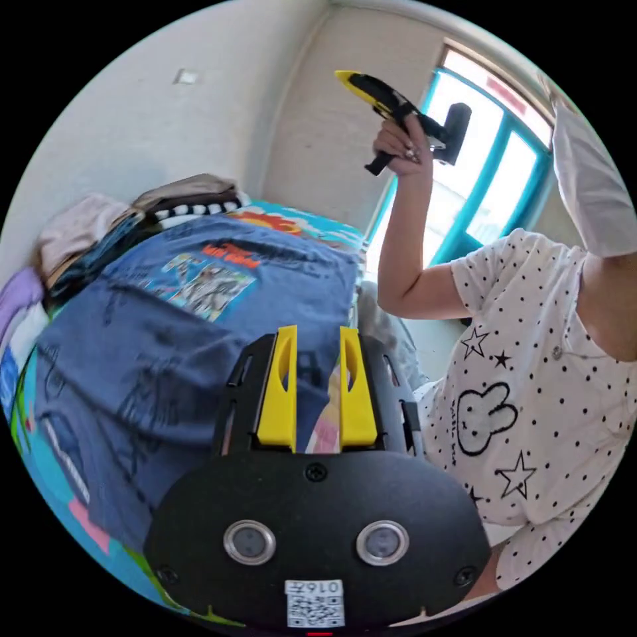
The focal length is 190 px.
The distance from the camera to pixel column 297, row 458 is 2 inches.
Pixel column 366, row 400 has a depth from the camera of 3 inches.
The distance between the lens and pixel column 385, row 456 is 2 inches.
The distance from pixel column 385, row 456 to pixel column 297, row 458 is 1 inch.
